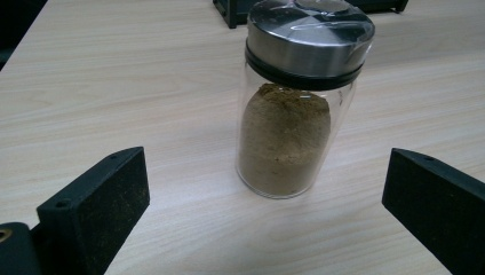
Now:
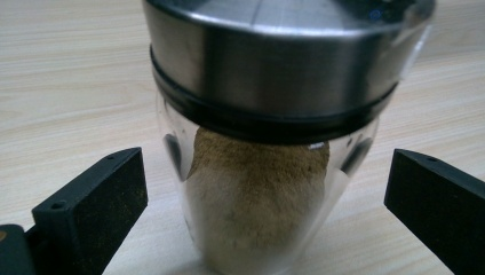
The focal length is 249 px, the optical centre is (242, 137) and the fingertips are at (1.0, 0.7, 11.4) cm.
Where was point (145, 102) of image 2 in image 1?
[192, 90]
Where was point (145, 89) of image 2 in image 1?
[190, 81]
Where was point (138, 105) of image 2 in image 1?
[186, 92]
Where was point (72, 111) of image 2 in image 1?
[137, 95]
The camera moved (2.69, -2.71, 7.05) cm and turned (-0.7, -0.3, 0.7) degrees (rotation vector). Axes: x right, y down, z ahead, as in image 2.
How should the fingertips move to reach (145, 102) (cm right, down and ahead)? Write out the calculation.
Same point in image 1: (192, 90)
Lens distortion: small
Without the rotation = (192, 90) rotated by (0.7, 0.3, -0.7) degrees = (193, 88)
Parallax in x = 193 - 145 = 48 px
Pixels from centre = 193 - 242 = -49 px
Depth = (focal length × move right - pixels from centre × move ahead) / parallax = (249 × 2.69 - (-49) × 7.05) / 48 = (669.81 - (-345.45)) / 48 = 1015.26 / 48 = 21.2 cm
Right of the camera = (x - centre x) × depth / focal length = (145 - 242) × 21.2 / 249 = -8.3 cm
Down from the camera = (y - centre y) × depth / focal length = (102 - 137) × 21.2 / 249 = -3.0 cm
From the fingertips = (right, down, depth) - fingertips = (-8.3, -3.0, 21.2) - (1.0, 0.7, 11.4) = (-9.3, -3.7, 9.8) cm
Is that point where the fingertips would close? no
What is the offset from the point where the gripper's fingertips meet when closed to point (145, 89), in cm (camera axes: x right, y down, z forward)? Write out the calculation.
Same point in image 1: (190, 81)
Lens distortion: small
Without the rotation = (190, 81) rotated by (0.7, 0.3, -0.7) degrees = (191, 78)
Parallax in x = 191 - 145 = 46 px
Pixels from centre = 191 - 242 = -51 px
Depth = (focal length × move right - pixels from centre × move ahead) / parallax = (249 × 2.69 - (-51) × 7.05) / 46 = (669.81 - (-359.55)) / 46 = 1029.36 / 46 = 22.4 cm
Right of the camera = (x - centre x) × depth / focal length = (145 - 242) × 22.4 / 249 = -8.7 cm
Down from the camera = (y - centre y) × depth / focal length = (89 - 137) × 22.4 / 249 = -4.3 cm
From the fingertips = (right, down, depth) - fingertips = (-8.7, -4.3, 22.4) - (1.0, 0.7, 11.4) = (-9.7, -5.0, 11.0) cm
Is that point where the fingertips would close? no
